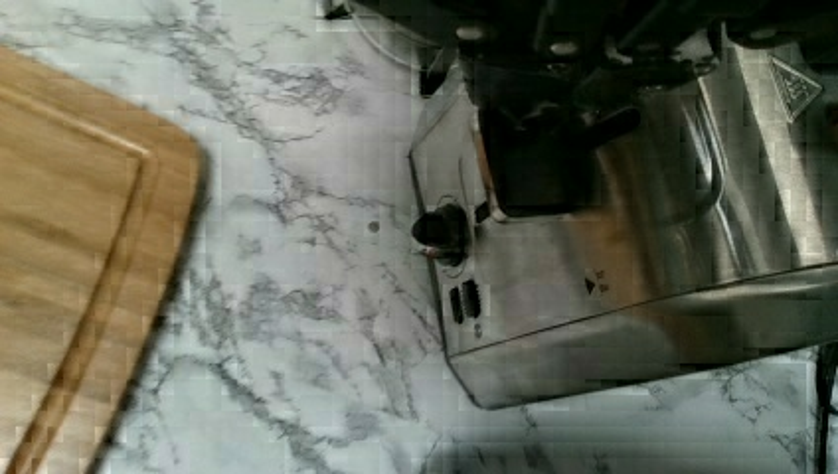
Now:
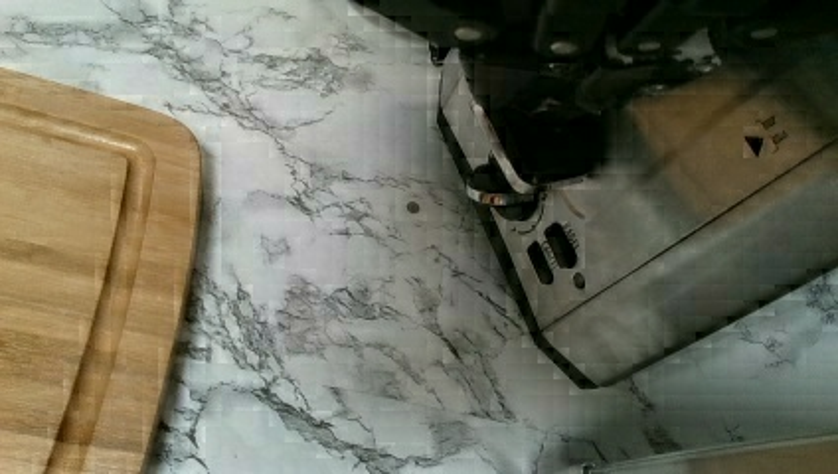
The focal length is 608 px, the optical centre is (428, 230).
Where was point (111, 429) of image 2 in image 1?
[93, 383]
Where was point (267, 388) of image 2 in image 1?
[222, 364]
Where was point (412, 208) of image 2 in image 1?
[372, 227]
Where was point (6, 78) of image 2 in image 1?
[47, 75]
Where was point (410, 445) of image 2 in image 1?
[327, 427]
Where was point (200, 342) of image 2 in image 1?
[174, 318]
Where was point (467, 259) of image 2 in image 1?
[409, 279]
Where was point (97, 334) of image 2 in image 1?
[94, 307]
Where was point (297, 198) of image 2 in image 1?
[276, 205]
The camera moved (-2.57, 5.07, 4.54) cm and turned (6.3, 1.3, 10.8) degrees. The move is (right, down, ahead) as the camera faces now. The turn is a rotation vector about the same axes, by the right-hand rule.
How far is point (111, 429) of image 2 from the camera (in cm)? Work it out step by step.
Same point in image 1: (93, 383)
Lens distortion: small
Corrected for the turn = (93, 383) rotated by (-6.3, -1.3, -10.8) degrees = (104, 524)
Parallax in y = 524 − 429 = 95 px
Pixels from centre = 524 − 230 = 294 px
Depth = (focal length × move down − pixels from centre × move ahead) ÷ parallax = (608 × 5.07 − 294 × 4.54) ÷ 95 = (3082.56 − 1334.76) ÷ 95 = 1747.8 ÷ 95 = 18.4 cm
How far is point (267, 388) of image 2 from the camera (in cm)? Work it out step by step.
Same point in image 1: (222, 364)
Lens distortion: small
Corrected for the turn = (222, 364) rotated by (-6.3, -1.3, -10.8) degrees = (236, 477)
Parallax in y = 477 − 388 = 89 px
Pixels from centre = 477 − 230 = 247 px
Depth = (focal length × move down − pixels from centre × move ahead) ÷ parallax = (608 × 5.07 − 247 × 4.54) ÷ 89 = (3082.56 − 1121.38) ÷ 89 = 1961.18 ÷ 89 = 22.0 cm
